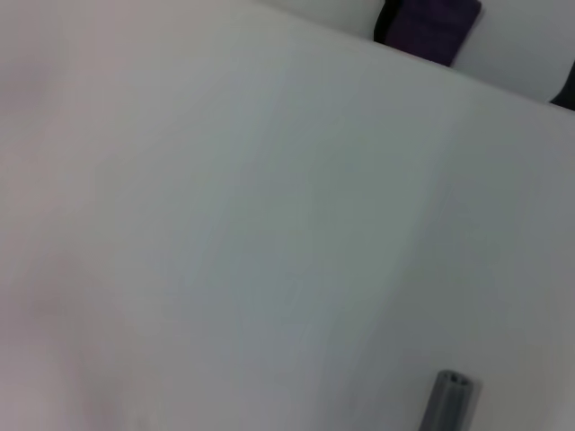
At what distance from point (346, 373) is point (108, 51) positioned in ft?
0.480

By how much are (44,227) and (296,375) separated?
0.359ft

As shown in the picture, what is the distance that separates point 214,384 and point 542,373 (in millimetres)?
121

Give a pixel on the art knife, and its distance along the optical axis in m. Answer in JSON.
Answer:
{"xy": [447, 401], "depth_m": 0.191}

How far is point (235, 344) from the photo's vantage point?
0.208 meters

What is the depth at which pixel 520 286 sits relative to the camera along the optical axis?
0.652 feet

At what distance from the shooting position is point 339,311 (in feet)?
0.667

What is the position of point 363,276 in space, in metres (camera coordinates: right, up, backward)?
(0.030, -0.021, -0.201)

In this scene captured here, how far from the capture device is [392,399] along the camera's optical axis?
0.207 m

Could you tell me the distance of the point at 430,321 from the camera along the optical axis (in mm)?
202

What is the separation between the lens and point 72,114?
0.200m

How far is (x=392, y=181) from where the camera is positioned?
0.643ft

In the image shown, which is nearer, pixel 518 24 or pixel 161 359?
pixel 161 359

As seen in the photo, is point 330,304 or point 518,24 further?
point 518,24

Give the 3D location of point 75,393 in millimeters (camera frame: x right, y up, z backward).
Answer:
(-79, -68, -213)

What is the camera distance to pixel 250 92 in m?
0.195
